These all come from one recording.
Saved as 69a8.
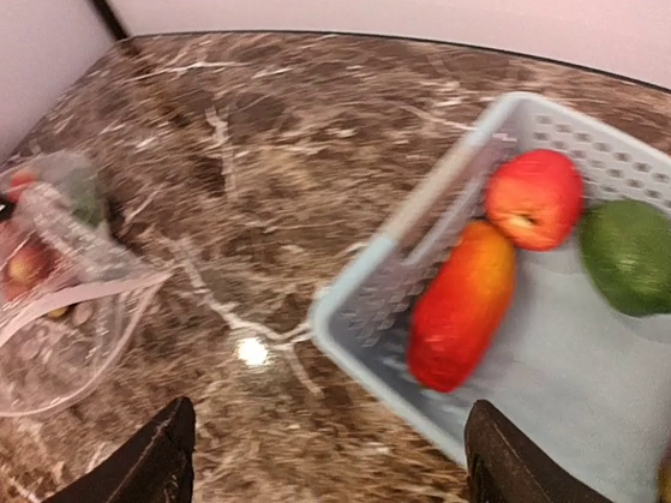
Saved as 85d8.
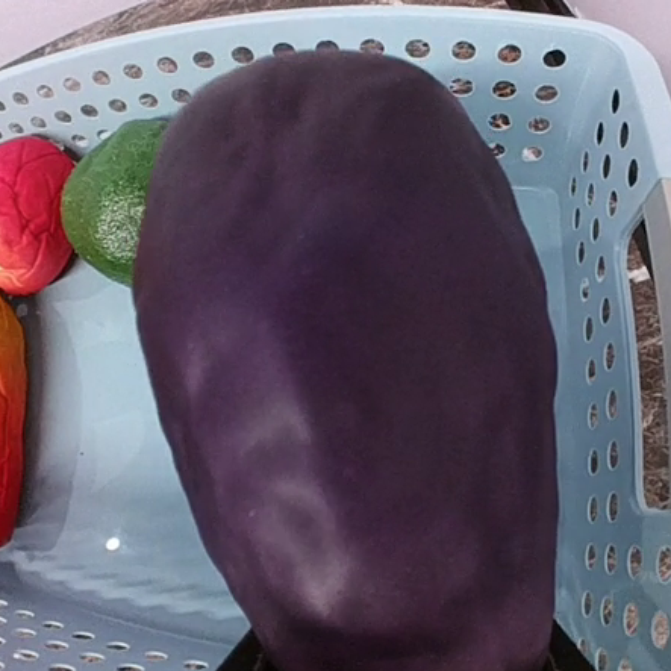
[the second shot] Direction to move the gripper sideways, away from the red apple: right.
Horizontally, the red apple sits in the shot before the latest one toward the right.
